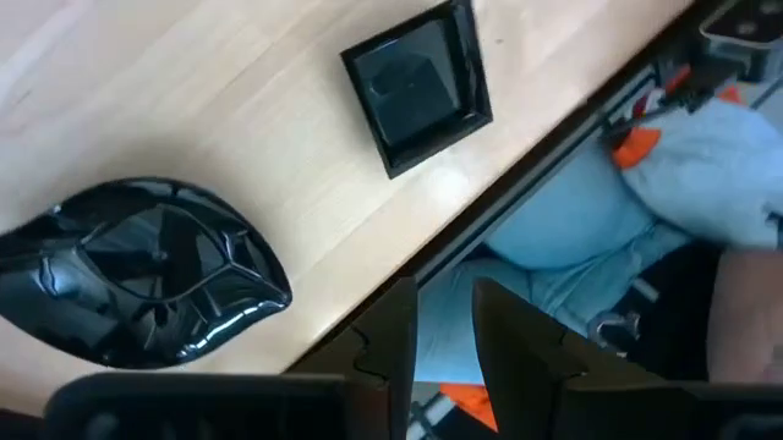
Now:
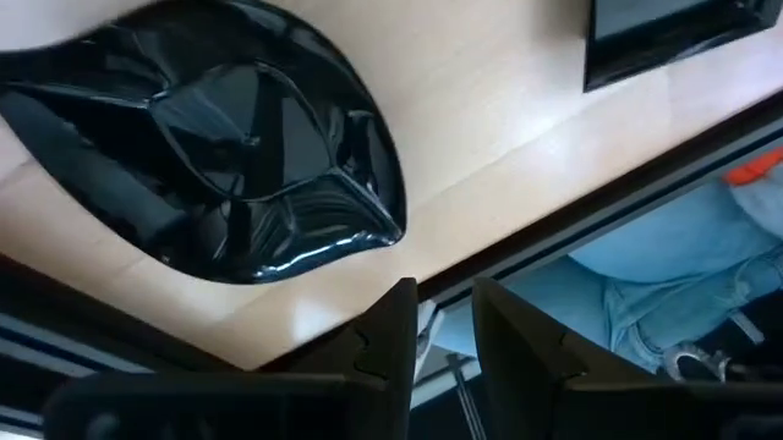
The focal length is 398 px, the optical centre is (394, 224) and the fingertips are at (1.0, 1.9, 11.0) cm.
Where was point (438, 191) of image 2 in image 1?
[312, 264]
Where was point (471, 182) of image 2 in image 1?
[337, 251]
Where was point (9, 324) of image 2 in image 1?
out of view
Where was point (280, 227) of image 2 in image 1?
[193, 313]
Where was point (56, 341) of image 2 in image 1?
out of view
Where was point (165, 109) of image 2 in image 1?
[90, 249]
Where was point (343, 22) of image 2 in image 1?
[214, 172]
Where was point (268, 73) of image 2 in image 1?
[167, 209]
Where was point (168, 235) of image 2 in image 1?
[108, 340]
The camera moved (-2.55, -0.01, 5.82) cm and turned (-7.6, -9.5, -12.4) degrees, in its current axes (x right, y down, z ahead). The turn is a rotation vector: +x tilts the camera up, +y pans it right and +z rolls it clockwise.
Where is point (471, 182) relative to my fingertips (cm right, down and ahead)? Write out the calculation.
Same point in image 1: (337, 251)
Lens distortion: small
With the camera's turn undone = (337, 251) rotated by (7.6, 9.5, 12.4) degrees = (404, 193)
Parallax in x = 404 − 471 = -67 px
Pixels from centre = 404 − 394 = 10 px
Depth = (focal length × move right − pixels from centre × move ahead) ÷ parallax = (398 × (-2.55) − 10 × 5.82) ÷ (-67) = (-1014.9 − 58.2) ÷ (-67) = -1073.1 ÷ (-67) = 16.0 cm
Right of the camera = (x − centre x) × depth ÷ focal length = (471 − 394) × 16.0 ÷ 398 = 3.1 cm
Down from the camera = (y − centre y) × depth ÷ focal length = (182 − 224) × 16.0 ÷ 398 = -1.7 cm
From the fingertips = (right, down, depth) − fingertips = (3.1, -1.7, 16.0) − (1.0, 1.9, 11.0) = (2.1, -3.6, 5.0) cm
Is that point where the fingertips would close? no
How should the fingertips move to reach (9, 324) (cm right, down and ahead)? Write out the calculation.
Same point in image 1: out of view, so can't triangulate
Depth by eye ≈ 13.9 cm
Right of the camera ≈ -13.7 cm
Down from the camera ≈ 3.6 cm
From the fingertips = (right, down, depth) − fingertips = (-13.7, 3.6, 13.9) − (1.0, 1.9, 11.0) = (-14.7, 1.7, 2.9) cm
Is that point where the fingertips would close? no
